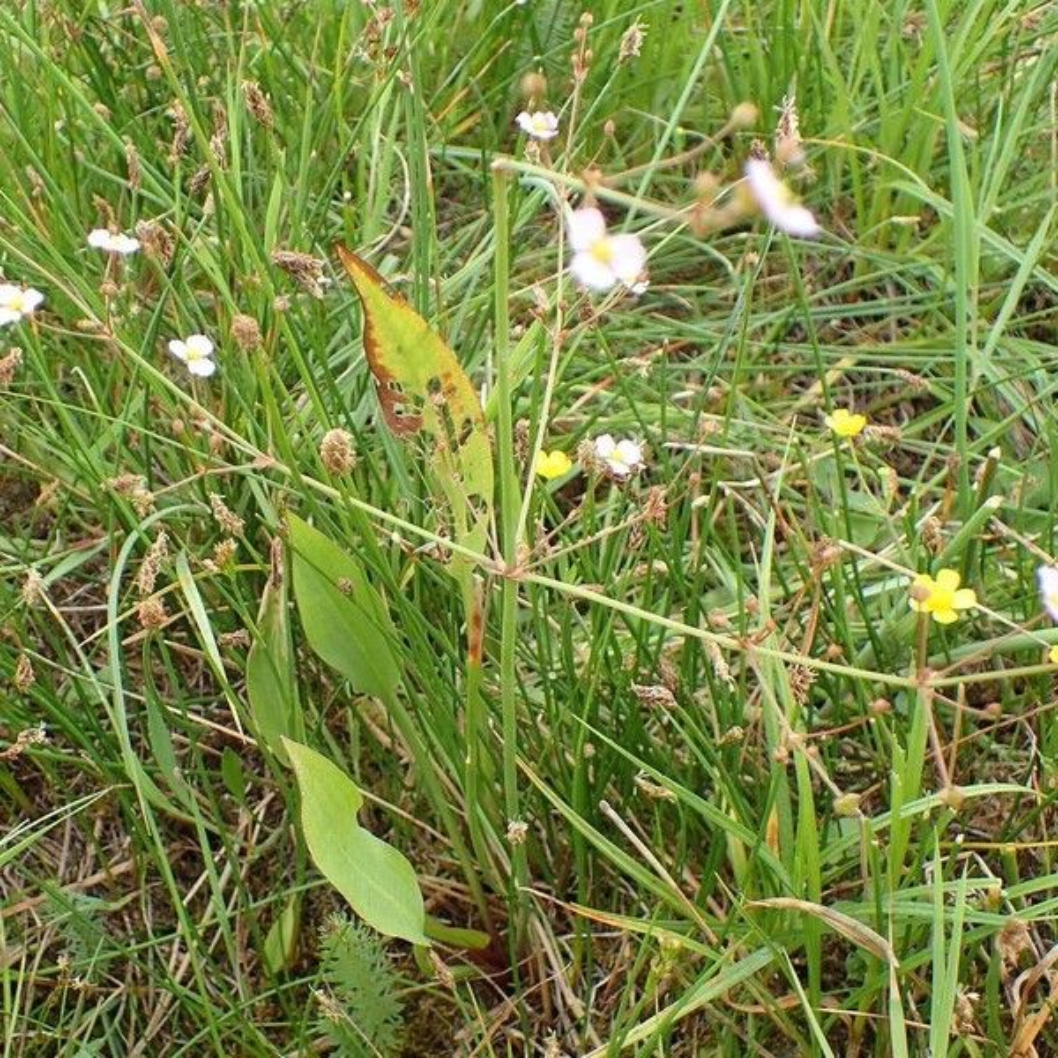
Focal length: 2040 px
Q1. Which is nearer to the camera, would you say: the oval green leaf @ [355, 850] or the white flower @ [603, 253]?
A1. the white flower

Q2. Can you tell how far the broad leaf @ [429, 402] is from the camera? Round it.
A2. 64 cm

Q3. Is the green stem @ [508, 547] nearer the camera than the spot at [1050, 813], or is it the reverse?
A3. the green stem @ [508, 547]

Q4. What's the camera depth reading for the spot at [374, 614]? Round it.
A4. 71 cm

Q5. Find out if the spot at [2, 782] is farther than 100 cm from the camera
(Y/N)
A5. N

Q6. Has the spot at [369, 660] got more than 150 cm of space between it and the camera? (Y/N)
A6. N

